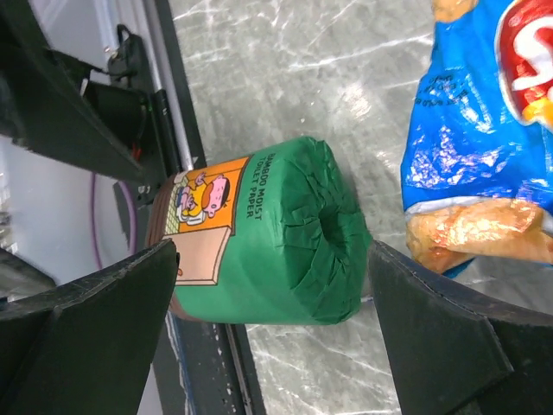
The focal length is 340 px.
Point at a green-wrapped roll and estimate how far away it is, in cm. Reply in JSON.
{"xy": [265, 226], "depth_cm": 16.6}
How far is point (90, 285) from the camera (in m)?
0.092
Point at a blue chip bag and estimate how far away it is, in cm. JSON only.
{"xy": [477, 166], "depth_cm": 14.2}
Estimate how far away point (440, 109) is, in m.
0.156
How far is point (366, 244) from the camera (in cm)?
22.5
